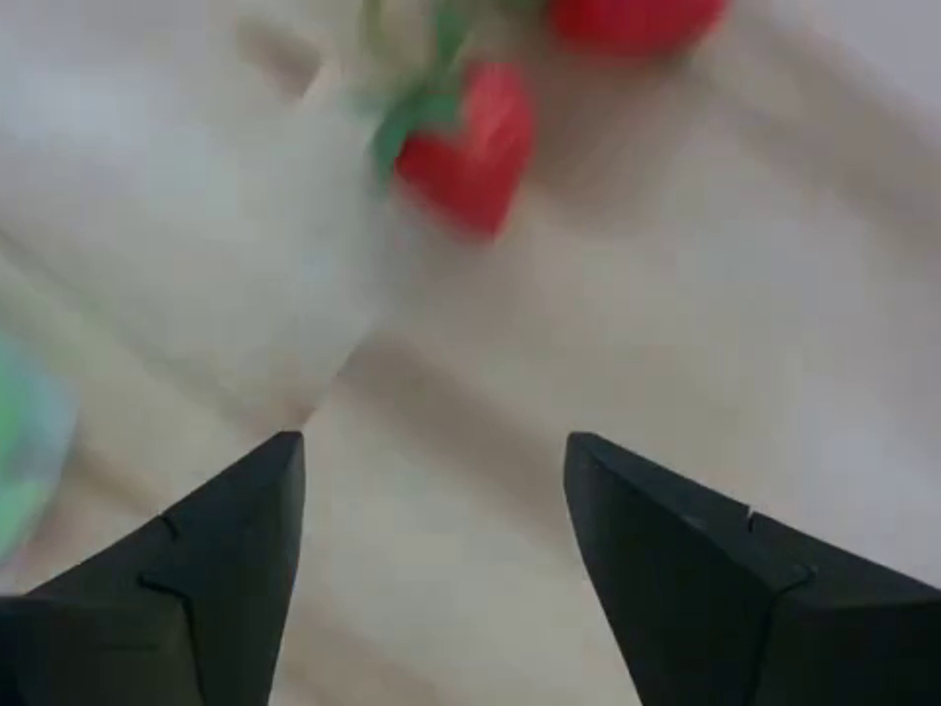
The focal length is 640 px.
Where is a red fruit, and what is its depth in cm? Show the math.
Location: (461, 167)
Edges: (435, 209), (525, 88)
Span in the image = √((525 − 435)² + (209 − 88)²) = 151 px
Real span ≈ 2.8 cm
Distance from the camera = focal length × real span / span in the image = 640 × 2.8 / 151 = 11.9 cm
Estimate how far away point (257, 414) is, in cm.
16.6
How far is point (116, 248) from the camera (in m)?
0.17
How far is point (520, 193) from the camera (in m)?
0.14
